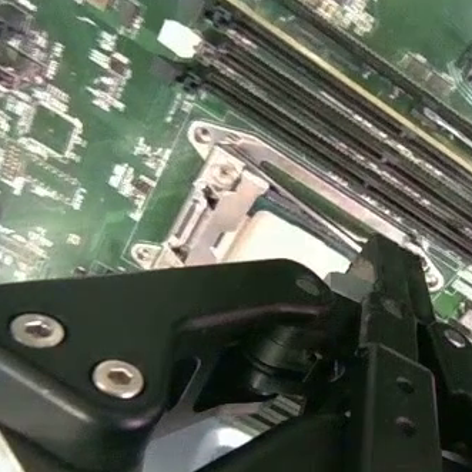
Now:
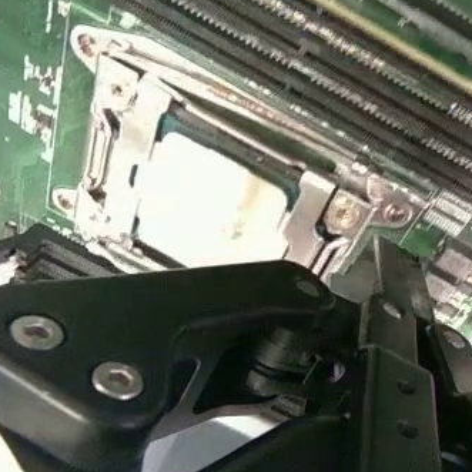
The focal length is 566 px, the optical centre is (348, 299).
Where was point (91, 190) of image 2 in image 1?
[175, 248]
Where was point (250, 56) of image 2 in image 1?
[338, 157]
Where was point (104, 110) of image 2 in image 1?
[205, 186]
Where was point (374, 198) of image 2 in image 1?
hidden
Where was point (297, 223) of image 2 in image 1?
hidden
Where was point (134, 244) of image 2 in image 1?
hidden
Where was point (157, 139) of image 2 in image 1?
[249, 213]
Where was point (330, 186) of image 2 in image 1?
hidden
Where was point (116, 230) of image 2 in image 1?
hidden
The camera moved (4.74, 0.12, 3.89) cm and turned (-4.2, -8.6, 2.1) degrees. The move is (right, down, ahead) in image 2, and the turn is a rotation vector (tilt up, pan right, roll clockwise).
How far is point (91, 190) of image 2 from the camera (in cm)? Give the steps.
Same point in image 1: (175, 248)
Lens distortion: small
Without the rotation = (175, 248) rotated by (4.2, 8.6, -2.1) degrees = (261, 213)
Shift in x = 261 − 91 = 170 px
Pixels from centre = 261 − 348 = -87 px
Depth = (focal length × move right − pixels from centre × move ahead) / shift = (566 × 4.74 − (-87) × 3.89) / 170 = (2682.84 − (-338.43)) / 170 = 3021.27 / 170 = 17.8 cm
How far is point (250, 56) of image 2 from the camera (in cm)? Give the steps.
Same point in image 1: (338, 157)
Lens distortion: small
Without the rotation = (338, 157) rotated by (4.2, 8.6, -2.1) degrees = (418, 109)
Shift in x = 418 − 250 = 168 px
Pixels from centre = 418 − 348 = 70 px
Depth = (focal length × move right − pixels from centre × move ahead) / shift = (566 × 4.74 − 70 × 3.89) / 168 = (2682.84 − 272.3) / 168 = 2410.54 / 168 = 14.3 cm
